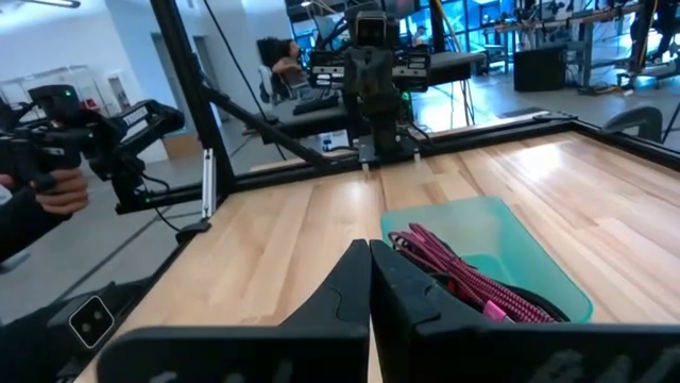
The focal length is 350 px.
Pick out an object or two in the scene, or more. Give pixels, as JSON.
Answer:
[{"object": "magenta cable", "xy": [466, 278]}]

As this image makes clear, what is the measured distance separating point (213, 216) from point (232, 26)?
15.516 feet

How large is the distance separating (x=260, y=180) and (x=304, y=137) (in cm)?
36.5

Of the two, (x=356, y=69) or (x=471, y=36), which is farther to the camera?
(x=471, y=36)

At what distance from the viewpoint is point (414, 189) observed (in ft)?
1.92

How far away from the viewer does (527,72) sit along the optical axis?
4259 millimetres

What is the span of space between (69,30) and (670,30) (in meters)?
6.14

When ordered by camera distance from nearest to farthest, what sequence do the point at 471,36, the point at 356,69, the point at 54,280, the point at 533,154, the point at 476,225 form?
the point at 476,225
the point at 356,69
the point at 533,154
the point at 54,280
the point at 471,36

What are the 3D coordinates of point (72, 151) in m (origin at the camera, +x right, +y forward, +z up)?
(-0.409, 0.526, 0.065)

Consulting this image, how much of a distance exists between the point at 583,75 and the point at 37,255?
5745 mm

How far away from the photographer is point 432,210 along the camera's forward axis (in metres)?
0.51

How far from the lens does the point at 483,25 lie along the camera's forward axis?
14.793 ft

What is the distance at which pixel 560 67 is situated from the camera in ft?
13.43

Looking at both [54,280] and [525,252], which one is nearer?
[525,252]

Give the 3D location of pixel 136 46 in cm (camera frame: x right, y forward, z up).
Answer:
(-234.6, 397.7, 171.5)

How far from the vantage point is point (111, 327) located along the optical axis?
39.2cm

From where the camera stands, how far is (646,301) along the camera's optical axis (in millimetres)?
283

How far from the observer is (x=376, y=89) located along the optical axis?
51.8cm
